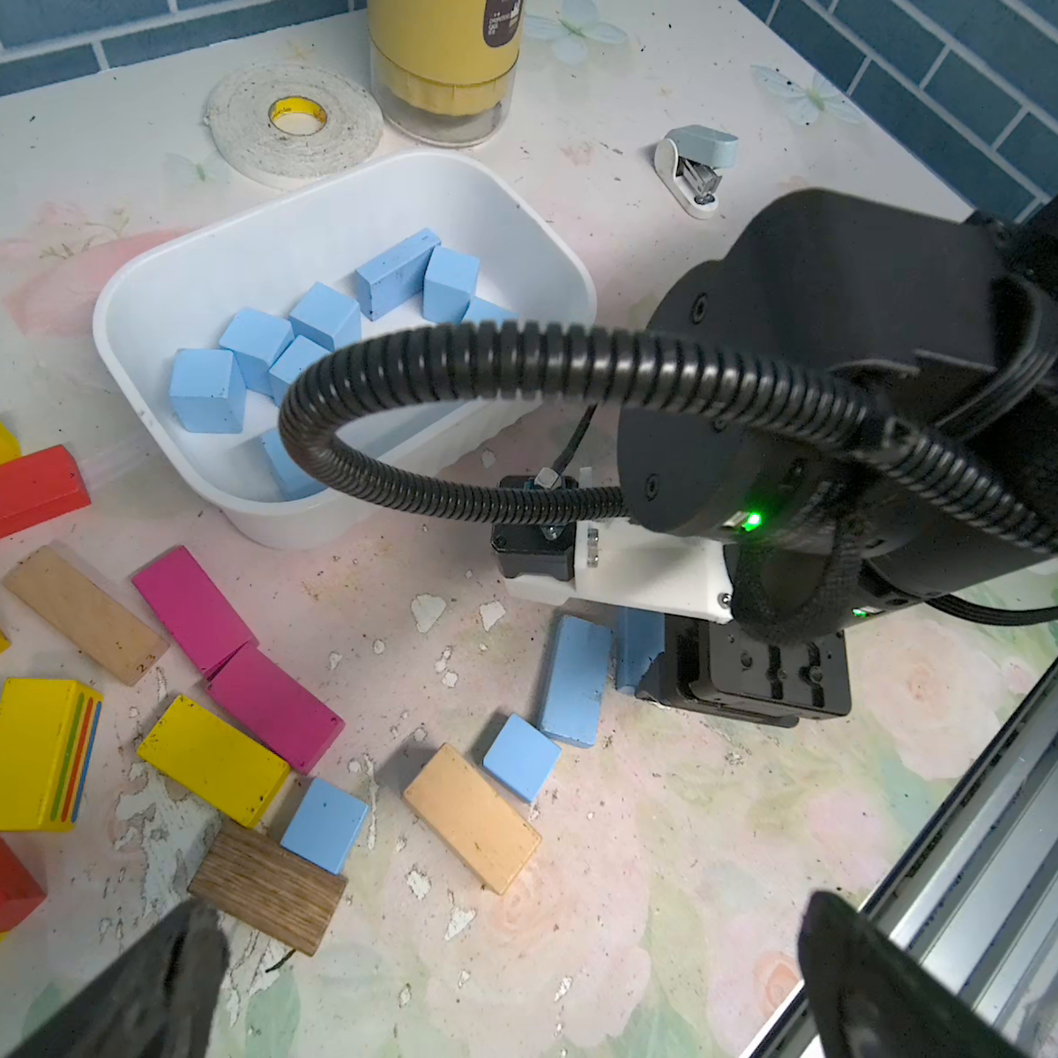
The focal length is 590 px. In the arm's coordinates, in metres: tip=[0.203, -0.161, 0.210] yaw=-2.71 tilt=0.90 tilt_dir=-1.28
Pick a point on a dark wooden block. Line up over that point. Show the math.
Dark wooden block: at (266, 885)
Spot straight below the gripper: (434, 868)
Gap right in the image ≈ -0.071 m
Gap up in the image ≈ -0.005 m
Image right, in the arm's axes = (cos(yaw), sin(yaw)) = (cos(-2.71), sin(-2.71)) = (-0.908, -0.418)
Image up, in the arm's axes = (-sin(yaw), cos(yaw)) = (0.418, -0.908)
Move = gap right · image right + gap up · image up = -0.071 · (-0.908, -0.418) + (-0.005) · (0.418, -0.908) = (0.062, 0.034) m
Goal = tip + move = (0.203, -0.161) + (0.062, 0.034) = (0.265, -0.127) m
Distance to move = √(0.062² + 0.034²) = 0.071 m
Lined up already (within 0.02 m)? 0.071 ≥ 0.02, so no
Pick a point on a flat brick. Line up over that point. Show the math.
Flat brick: at (575, 678)
Spot straight below the gripper: (434, 868)
Gap right in the image ≈ 0.069 m
Gap up in the image ≈ 0.083 m
Image right, in the arm's axes = (cos(yaw), sin(yaw)) = (cos(-2.71), sin(-2.71)) = (-0.908, -0.418)
Image up, in the arm's axes = (-sin(yaw), cos(yaw)) = (0.418, -0.908)
Move = gap right · image right + gap up · image up = 0.069 · (-0.908, -0.418) + 0.083 · (0.418, -0.908) = (-0.028, -0.104) m
Goal = tip + move = (0.203, -0.161) + (-0.028, -0.104) = (0.175, -0.265) m
Distance to move = √((-0.028)² + (-0.104)²) = 0.108 m
Lined up already (within 0.02 m)? 0.108 ≥ 0.02, so no
